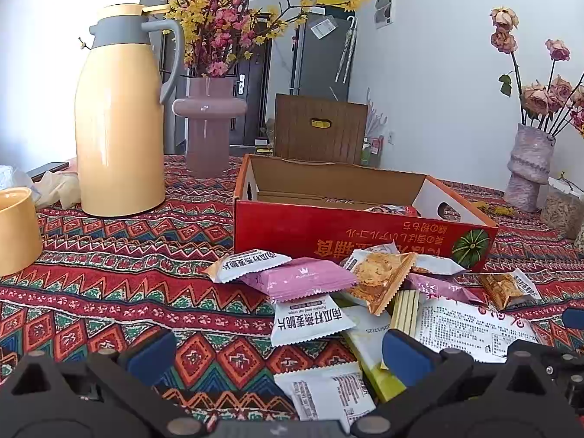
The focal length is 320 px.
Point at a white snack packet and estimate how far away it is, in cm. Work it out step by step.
Location: (311, 321)
Edges: (272, 325), (343, 312)
Size in the image = sqrt((343 - 272)**2 + (325 - 312)**2) = 72 px
Actual size ~ 5.4 cm
Distance = focal length * actual size / size in the image = 320 * 5.4 / 72 = 24.0 cm
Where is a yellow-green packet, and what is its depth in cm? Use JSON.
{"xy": [366, 332], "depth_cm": 23.4}
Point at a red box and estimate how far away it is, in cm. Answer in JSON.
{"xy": [353, 233], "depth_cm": 33.3}
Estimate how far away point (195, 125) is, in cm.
57.7
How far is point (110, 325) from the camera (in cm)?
23.6
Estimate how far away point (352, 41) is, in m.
2.61
